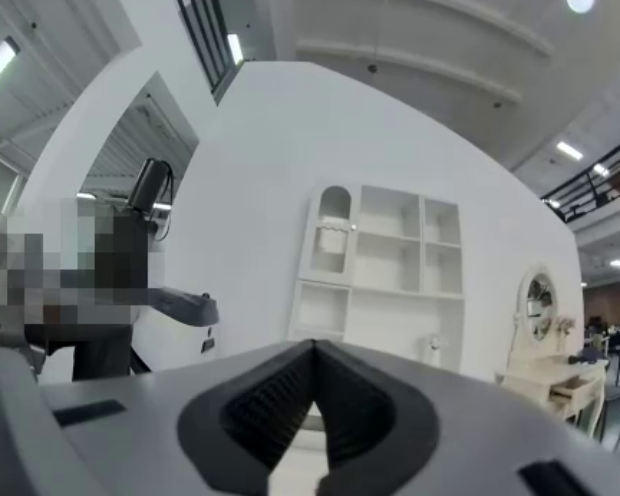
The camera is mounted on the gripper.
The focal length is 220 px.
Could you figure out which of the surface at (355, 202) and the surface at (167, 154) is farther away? The surface at (167, 154).
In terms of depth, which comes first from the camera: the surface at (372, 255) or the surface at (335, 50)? The surface at (372, 255).
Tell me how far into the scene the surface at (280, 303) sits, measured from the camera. ~1.32 m.
